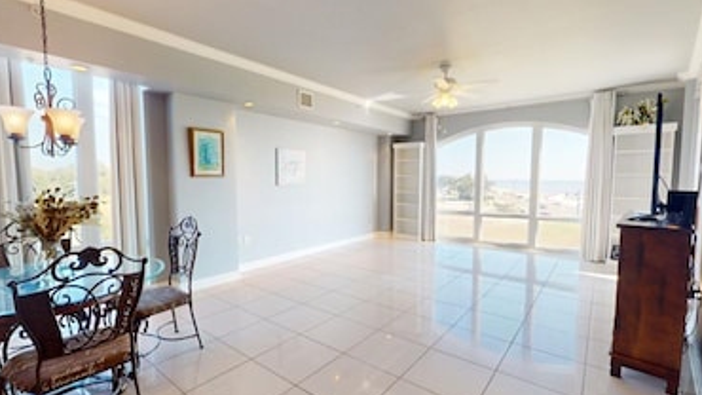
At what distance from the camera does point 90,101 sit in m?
3.74

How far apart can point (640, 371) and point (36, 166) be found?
16.8 ft

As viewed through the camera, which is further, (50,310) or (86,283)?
(86,283)

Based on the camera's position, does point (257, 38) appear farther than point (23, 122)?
Yes

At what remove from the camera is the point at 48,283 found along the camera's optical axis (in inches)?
84.6

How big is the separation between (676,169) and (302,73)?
16.9ft

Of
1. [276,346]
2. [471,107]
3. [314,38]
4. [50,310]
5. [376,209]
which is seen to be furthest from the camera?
[376,209]

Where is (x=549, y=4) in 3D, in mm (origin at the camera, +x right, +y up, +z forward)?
(1511, 1460, 2794)

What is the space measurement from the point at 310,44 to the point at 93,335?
2938mm

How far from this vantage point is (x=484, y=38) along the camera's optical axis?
3427 mm

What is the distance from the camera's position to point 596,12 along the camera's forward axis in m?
2.91

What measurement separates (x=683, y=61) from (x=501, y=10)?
286 centimetres

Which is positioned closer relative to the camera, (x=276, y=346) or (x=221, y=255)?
(x=276, y=346)

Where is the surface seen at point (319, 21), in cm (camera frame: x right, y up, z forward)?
(-26, 147, 308)

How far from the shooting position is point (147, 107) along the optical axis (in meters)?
4.05

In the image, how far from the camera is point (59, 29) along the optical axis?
109 inches

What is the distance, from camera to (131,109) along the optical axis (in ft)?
13.0

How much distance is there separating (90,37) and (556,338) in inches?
178

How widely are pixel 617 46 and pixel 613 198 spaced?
252cm

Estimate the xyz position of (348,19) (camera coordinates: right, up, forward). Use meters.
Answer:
(-0.02, 1.46, 3.04)

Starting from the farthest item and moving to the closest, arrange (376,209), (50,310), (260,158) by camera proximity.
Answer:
(376,209) > (260,158) > (50,310)

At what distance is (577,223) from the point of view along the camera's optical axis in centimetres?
590

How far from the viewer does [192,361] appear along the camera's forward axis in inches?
107
